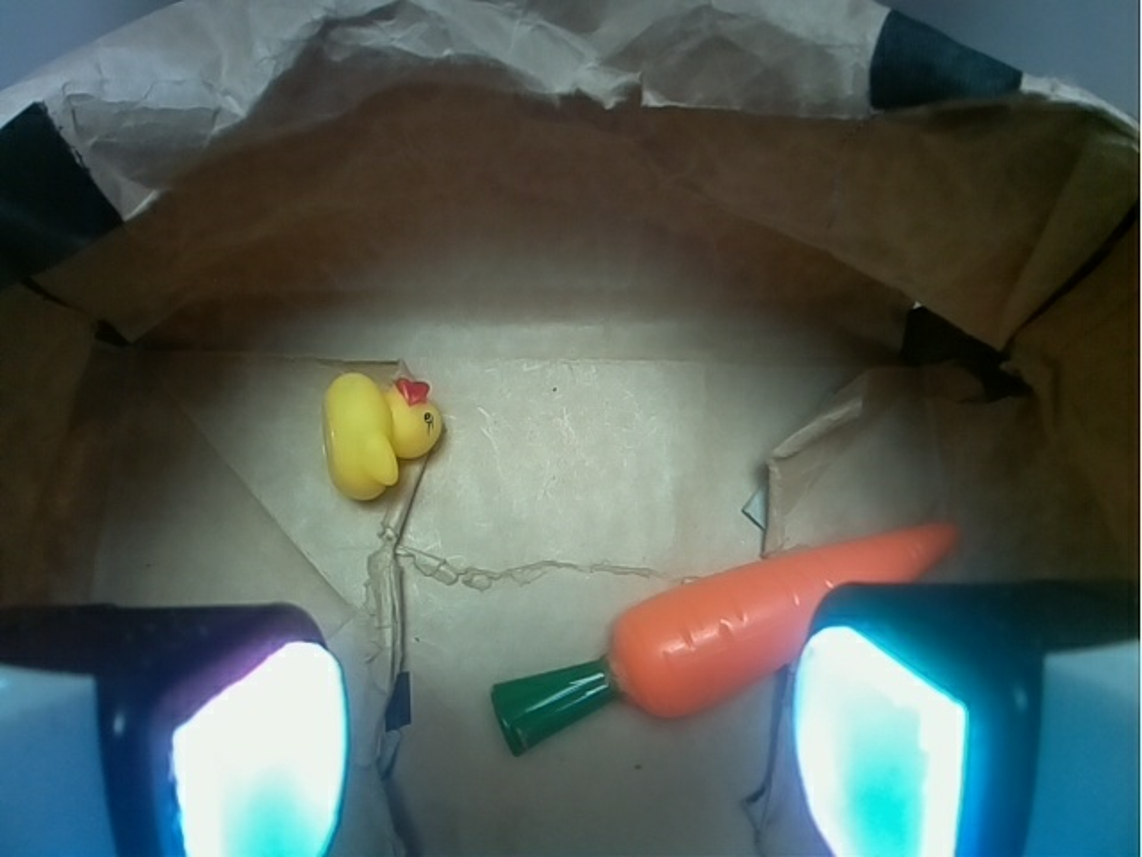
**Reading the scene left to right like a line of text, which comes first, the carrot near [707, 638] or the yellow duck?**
The yellow duck.

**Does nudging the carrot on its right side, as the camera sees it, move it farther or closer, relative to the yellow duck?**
Closer.

